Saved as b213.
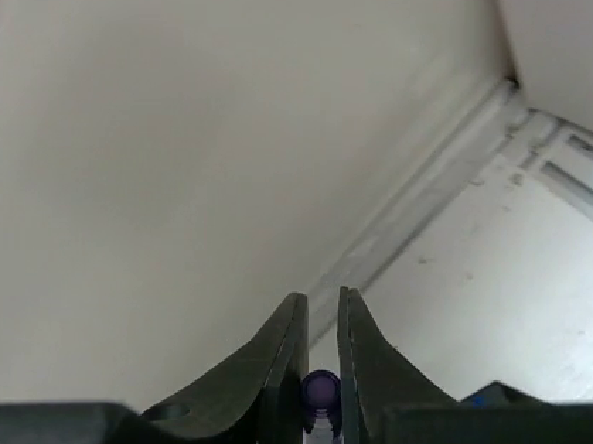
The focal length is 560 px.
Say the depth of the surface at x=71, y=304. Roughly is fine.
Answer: 39 centimeters
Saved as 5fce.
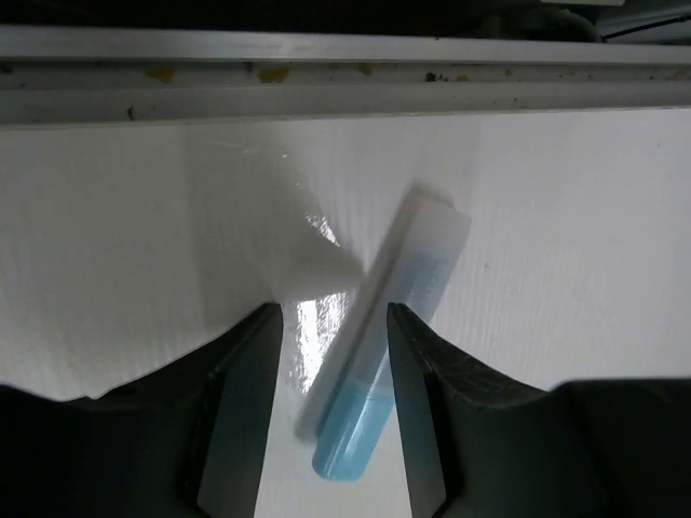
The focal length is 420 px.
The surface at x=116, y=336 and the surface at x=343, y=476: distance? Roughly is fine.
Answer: 11 centimeters
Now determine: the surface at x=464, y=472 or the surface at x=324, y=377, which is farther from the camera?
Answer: the surface at x=324, y=377
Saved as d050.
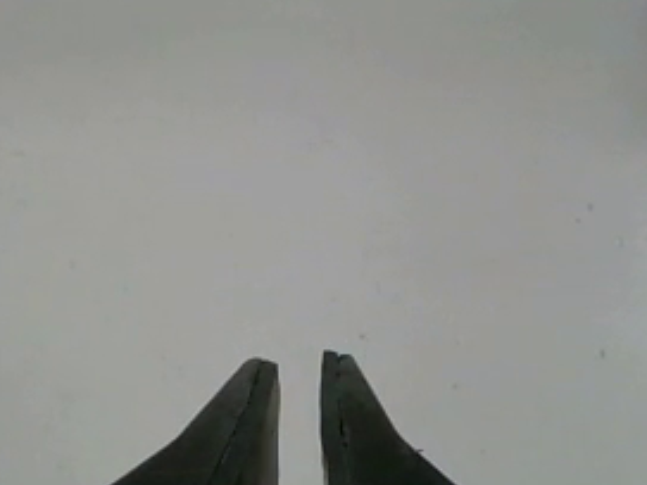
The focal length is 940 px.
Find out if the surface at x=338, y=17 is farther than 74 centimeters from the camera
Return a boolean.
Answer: false
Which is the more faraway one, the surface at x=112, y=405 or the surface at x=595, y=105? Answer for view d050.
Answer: the surface at x=112, y=405
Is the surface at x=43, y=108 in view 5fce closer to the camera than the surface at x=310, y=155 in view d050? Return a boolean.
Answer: true
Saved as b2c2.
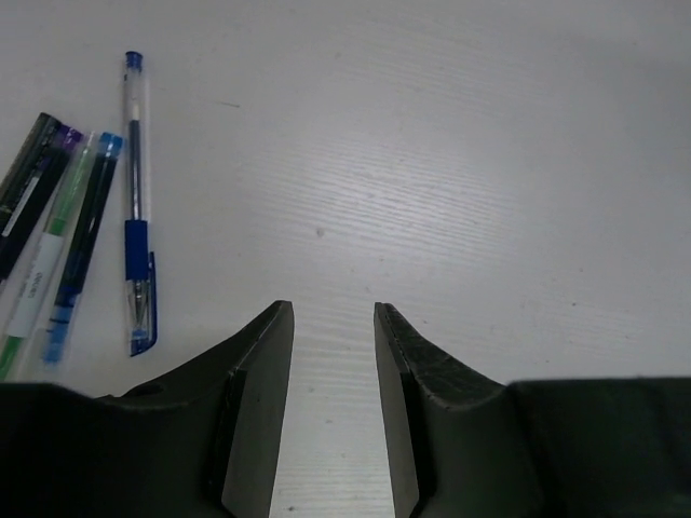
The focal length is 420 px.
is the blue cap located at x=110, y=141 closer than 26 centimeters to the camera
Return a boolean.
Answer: true
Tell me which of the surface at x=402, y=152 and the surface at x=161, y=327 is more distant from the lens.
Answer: the surface at x=402, y=152
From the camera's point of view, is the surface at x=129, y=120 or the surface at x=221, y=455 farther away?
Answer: the surface at x=129, y=120
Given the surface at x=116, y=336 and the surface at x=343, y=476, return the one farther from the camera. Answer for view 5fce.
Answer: the surface at x=343, y=476
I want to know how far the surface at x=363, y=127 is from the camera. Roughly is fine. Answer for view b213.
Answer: 44 centimeters
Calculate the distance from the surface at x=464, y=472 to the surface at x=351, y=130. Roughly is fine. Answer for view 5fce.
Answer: 11 centimeters
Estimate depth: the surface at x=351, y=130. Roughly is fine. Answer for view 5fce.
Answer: 14 centimeters
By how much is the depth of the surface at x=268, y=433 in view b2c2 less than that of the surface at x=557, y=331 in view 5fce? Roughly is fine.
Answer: 11 centimeters
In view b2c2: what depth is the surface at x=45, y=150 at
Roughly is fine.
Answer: 20 centimeters
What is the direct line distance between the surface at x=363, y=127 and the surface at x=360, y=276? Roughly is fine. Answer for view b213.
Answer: 14 centimeters
